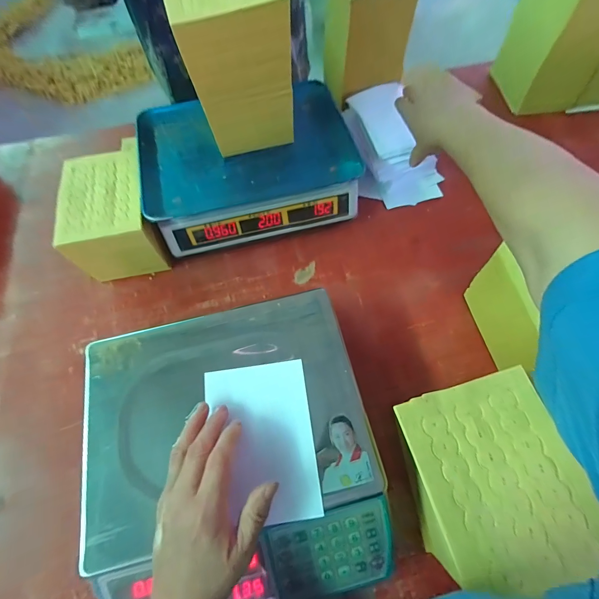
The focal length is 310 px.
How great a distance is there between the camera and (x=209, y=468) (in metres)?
0.269

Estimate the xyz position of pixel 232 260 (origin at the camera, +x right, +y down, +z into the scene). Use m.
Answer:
(-0.114, -0.066, 0.529)

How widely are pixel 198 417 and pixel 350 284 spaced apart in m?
0.304

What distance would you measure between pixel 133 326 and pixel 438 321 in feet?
1.540

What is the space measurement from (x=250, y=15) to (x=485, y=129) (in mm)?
258

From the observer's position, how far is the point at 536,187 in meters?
0.239

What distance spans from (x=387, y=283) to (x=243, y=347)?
0.257m

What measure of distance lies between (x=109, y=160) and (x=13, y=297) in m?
0.283

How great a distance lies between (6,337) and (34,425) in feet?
0.527

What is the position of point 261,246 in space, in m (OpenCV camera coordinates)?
(-0.066, -0.092, 0.540)

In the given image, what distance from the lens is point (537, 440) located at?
255mm

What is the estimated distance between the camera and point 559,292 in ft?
0.671

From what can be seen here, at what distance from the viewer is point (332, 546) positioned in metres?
0.320

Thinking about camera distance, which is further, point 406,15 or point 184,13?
point 406,15

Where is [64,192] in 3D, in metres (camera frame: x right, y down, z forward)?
(-0.343, -0.157, 0.455)

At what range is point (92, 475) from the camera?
31.9 centimetres

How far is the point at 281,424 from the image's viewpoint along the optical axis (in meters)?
0.327

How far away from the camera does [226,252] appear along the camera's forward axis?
1.753 feet

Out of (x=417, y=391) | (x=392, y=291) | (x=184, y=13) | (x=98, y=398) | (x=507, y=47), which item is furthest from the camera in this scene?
(x=507, y=47)

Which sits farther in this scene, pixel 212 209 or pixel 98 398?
pixel 212 209

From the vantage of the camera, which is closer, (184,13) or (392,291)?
(184,13)

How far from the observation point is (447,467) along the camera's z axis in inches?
10.03

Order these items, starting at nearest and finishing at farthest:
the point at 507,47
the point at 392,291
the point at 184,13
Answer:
the point at 184,13
the point at 392,291
the point at 507,47
